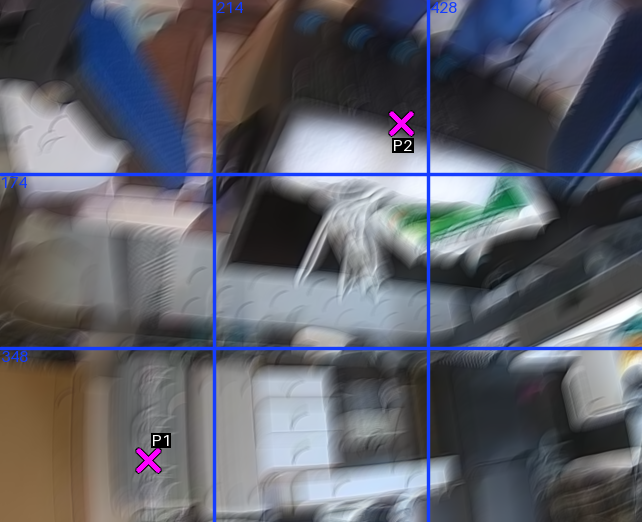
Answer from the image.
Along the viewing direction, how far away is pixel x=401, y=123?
About 150 mm
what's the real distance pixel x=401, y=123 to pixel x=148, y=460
About 1821 mm
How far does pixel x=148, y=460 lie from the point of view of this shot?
About 1578 mm
